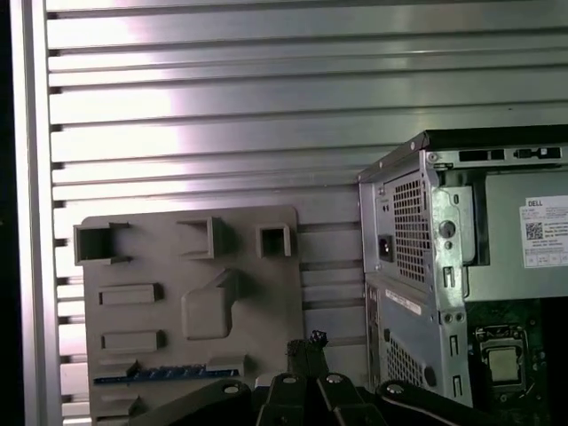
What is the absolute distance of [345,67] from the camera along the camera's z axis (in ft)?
1.214

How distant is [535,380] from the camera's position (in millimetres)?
349

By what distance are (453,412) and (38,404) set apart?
1.363ft

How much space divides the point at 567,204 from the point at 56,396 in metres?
0.468

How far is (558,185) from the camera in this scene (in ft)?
0.693

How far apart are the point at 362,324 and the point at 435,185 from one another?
0.210 meters

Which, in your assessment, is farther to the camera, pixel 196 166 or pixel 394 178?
pixel 196 166

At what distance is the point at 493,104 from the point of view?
37.4 centimetres

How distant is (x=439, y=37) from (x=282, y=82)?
176mm

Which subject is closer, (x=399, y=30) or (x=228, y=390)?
(x=228, y=390)

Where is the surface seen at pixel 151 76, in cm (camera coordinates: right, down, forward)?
(-13.8, -14.8, 36.7)

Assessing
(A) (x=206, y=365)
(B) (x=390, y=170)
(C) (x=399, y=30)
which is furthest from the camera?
(C) (x=399, y=30)

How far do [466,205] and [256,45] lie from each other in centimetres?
27.8

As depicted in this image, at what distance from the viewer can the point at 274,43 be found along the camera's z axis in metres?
0.369

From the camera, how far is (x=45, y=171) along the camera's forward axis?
36.1 centimetres

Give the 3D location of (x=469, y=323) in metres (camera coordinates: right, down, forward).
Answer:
(0.186, 0.106, 0.349)

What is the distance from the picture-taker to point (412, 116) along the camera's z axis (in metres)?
0.371

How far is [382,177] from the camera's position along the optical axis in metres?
0.308

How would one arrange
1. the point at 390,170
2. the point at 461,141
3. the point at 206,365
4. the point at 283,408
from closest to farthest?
the point at 283,408 → the point at 461,141 → the point at 390,170 → the point at 206,365

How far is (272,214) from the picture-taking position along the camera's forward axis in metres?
0.358

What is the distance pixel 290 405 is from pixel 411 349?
16.9 cm

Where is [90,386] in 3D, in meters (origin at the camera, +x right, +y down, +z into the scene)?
(-0.193, 0.170, 0.350)

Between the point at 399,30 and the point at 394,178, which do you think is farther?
the point at 399,30
